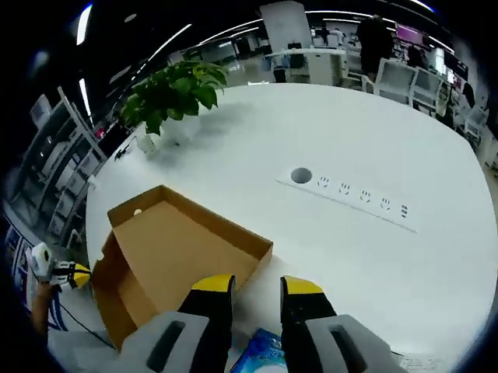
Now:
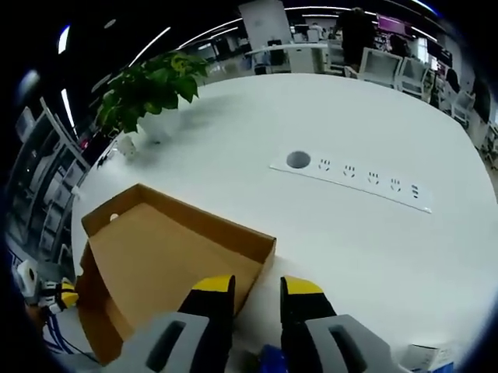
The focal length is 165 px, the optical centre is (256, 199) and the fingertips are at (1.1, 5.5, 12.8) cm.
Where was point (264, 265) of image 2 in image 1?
[260, 262]
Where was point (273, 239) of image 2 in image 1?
[271, 243]
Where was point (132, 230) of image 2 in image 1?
[154, 225]
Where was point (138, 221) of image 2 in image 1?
[159, 217]
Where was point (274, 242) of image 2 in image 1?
[271, 245]
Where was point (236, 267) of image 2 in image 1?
[241, 261]
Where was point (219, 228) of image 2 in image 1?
[228, 229]
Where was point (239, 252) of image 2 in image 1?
[243, 249]
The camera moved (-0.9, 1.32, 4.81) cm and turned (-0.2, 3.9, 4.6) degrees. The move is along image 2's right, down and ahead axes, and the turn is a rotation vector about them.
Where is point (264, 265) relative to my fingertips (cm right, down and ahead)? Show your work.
Same point in image 1: (260, 262)
Lens distortion: small
Corrected for the turn = (260, 262) rotated by (0.2, -3.9, -4.6) degrees = (254, 261)
Parallax in x = 254 - 264 = -10 px
Pixels from centre = 254 - 256 = -2 px
Depth = (focal length · move right - pixels from centre · move ahead) / parallax = (165 · (-0.9) - (-2) · 4.81) / (-10) = (-148.5 - (-9.62)) / (-10) = -138.88 / (-10) = 13.9 cm
Right of the camera ≈ 0.7 cm
Down from the camera ≈ 5.8 cm
From the fingertips = (right, down, depth) - fingertips = (0.7, 5.8, 13.9) - (1.1, 5.5, 12.8) = (-0.4, 0.3, 1.1) cm
Between the fingers? maybe
